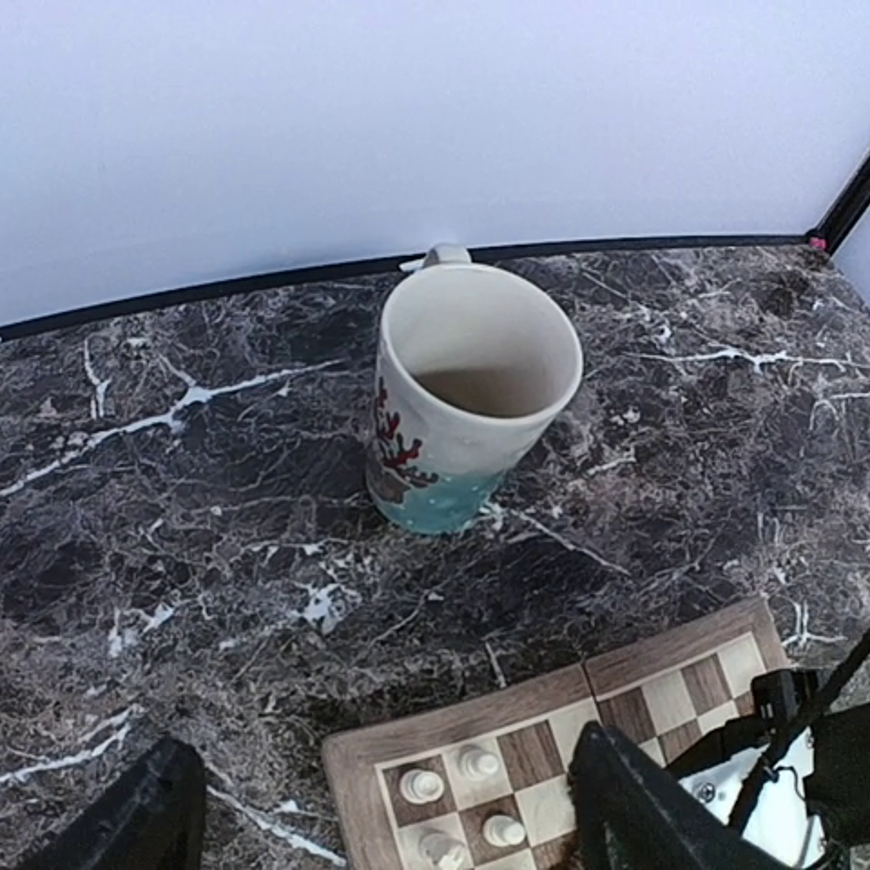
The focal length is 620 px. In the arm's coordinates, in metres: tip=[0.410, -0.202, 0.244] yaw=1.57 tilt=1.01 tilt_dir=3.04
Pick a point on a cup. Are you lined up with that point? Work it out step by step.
Cup: at (477, 363)
Going straight down, the gripper lands at: (322, 792)
Error right in the picture ≈ 0.072 m
Error up in the picture ≈ 0.208 m
Picture right, in the arm's axes = (cos(yaw), sin(yaw)) = (cos(1.57), sin(1.57)) = (0.001, 1.000)
Picture up, in the arm's axes = (-sin(yaw), cos(yaw)) = (-1.000, 0.001)
Move = error right · picture right + error up · picture up = 0.072 · (0.001, 1.000) + 0.208 · (-1.000, 0.001) = (-0.208, 0.072) m
Goal = tip + move = (0.410, -0.202) + (-0.208, 0.072) = (0.202, -0.130) m
Distance to move = √((-0.208)² + 0.072²) = 0.220 m
Lined up (within 0.02 m)? 0.220 ≥ 0.02, so no
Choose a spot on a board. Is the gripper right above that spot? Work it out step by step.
Board: at (671, 687)
Going straight down, the gripper lands at: (322, 792)
Error right in the picture ≈ 0.191 m
Error up in the picture ≈ 0.044 m
Picture right, in the arm's axes = (cos(yaw), sin(yaw)) = (cos(1.57), sin(1.57)) = (0.001, 1.000)
Picture up, in the arm's axes = (-sin(yaw), cos(yaw)) = (-1.000, 0.001)
Move = error right · picture right + error up · picture up = 0.191 · (0.001, 1.000) + 0.044 · (-1.000, 0.001) = (-0.044, 0.191) m
Goal = tip + move = (0.410, -0.202) + (-0.044, 0.191) = (0.366, -0.011) m
Distance to move = √((-0.044)² + 0.191²) = 0.196 m
Lined up (within 0.02 m)? 0.196 ≥ 0.02, so no
